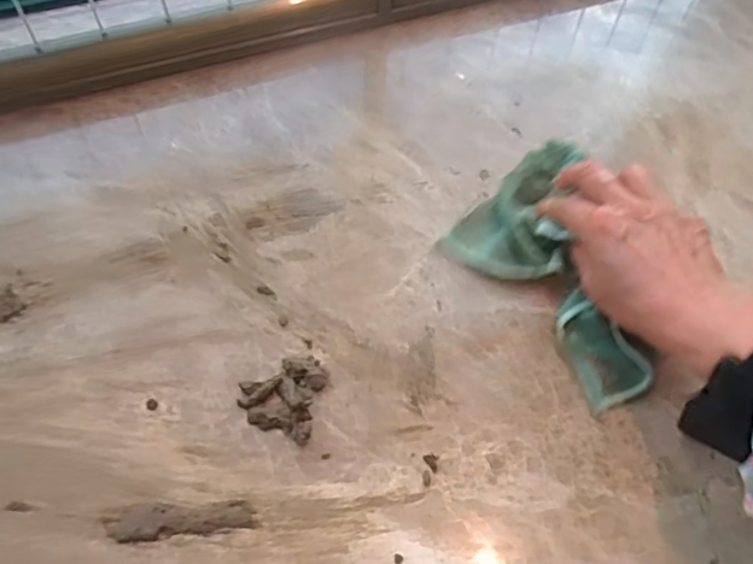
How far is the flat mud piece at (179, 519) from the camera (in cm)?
38.5
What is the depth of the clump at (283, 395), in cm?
42.2
